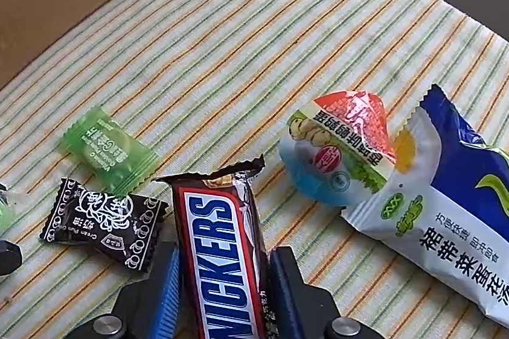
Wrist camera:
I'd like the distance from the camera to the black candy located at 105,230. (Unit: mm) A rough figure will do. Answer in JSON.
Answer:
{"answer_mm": 133}
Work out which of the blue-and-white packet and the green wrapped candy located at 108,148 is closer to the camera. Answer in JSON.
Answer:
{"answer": "blue-and-white packet"}
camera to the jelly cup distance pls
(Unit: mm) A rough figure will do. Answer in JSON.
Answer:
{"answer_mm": 123}
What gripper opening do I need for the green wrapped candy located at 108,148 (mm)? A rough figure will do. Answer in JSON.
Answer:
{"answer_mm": 23}
